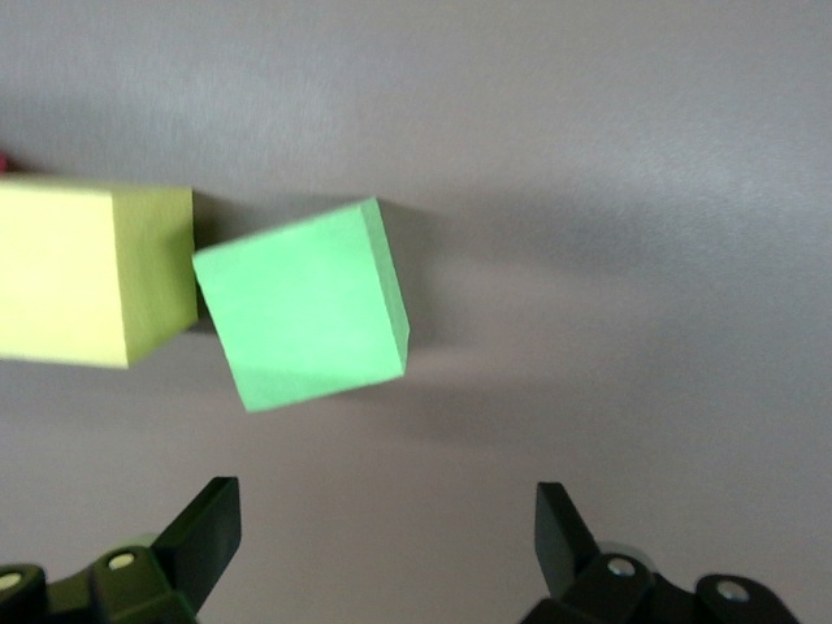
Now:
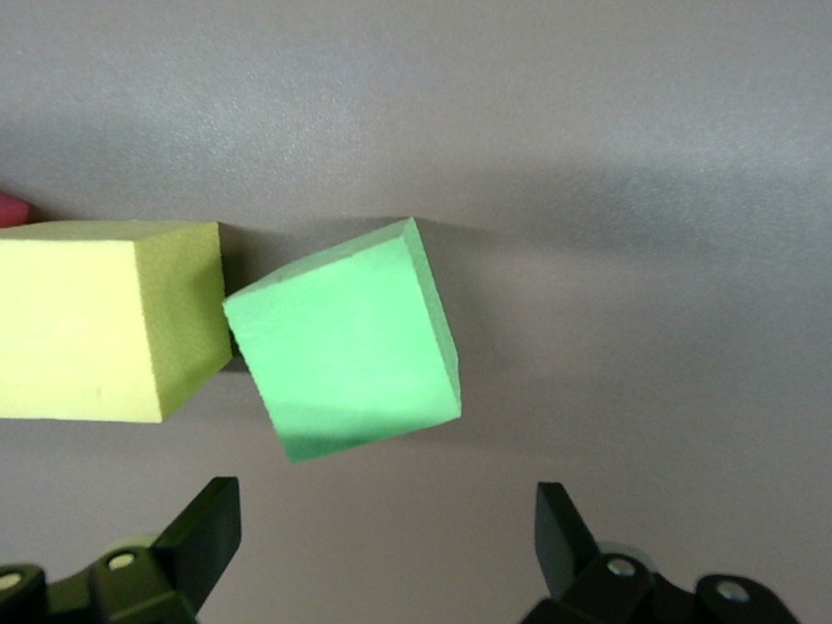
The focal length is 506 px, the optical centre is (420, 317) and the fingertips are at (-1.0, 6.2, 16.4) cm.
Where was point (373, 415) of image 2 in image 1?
[324, 368]
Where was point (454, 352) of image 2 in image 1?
[405, 324]
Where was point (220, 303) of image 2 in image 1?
[189, 261]
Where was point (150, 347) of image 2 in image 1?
[120, 295]
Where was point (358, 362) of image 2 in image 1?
[313, 319]
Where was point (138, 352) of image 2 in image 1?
[109, 299]
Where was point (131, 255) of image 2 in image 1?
[109, 207]
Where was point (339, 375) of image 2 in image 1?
[296, 329]
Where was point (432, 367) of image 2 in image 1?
[380, 328]
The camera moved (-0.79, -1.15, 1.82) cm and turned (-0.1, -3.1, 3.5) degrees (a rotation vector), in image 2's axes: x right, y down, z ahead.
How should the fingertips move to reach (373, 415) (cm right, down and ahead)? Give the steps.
In image 1: (324, 368)
Lens distortion: small
With the camera's turn undone = (324, 368) rotated by (0.1, 3.1, -3.5) degrees = (355, 372)
Shift in y = 372 - 415 = -43 px
Pixels from centre = 372 - 317 = 55 px
Depth = (focal length · move down - pixels from centre · move ahead) / shift = (506 · (-1.15) - 55 · 1.82) / (-43) = (-581.9 - 100.1) / (-43) = -682 / (-43) = 15.9 cm
Right of the camera = (x - centre x) · depth / focal length = (373 - 420) · 15.9 / 506 = -1.5 cm
Down from the camera = (y - centre y) · depth / focal length = (415 - 317) · 15.9 / 506 = 3.1 cm
Offset = (right, down, depth) - fingertips = (-1.5, 3.1, 15.9) - (-1.0, 6.2, 16.4) = (-0.5, -3.1, -0.5) cm
Would closing now pinch that exact spot? no
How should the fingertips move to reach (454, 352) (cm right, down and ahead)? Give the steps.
In image 1: (405, 324)
Lens distortion: small
With the camera's turn undone = (405, 324) rotated by (0.1, 3.1, -3.5) degrees = (433, 323)
Shift in y = 323 - 352 = -29 px
Pixels from centre = 323 - 317 = 6 px
Depth = (focal length · move down - pixels from centre · move ahead) / shift = (506 · (-1.15) - 6 · 1.82) / (-29) = (-581.9 - 10.92) / (-29) = -592.82 / (-29) = 20.4 cm
Right of the camera = (x - centre x) · depth / focal length = (454 - 420) · 20.4 / 506 = 1.4 cm
Down from the camera = (y - centre y) · depth / focal length = (352 - 317) · 20.4 / 506 = 1.4 cm
Offset = (right, down, depth) - fingertips = (1.4, 1.4, 20.4) - (-1.0, 6.2, 16.4) = (2.4, -4.8, 4.0) cm
Would closing now pinch that exact spot? no
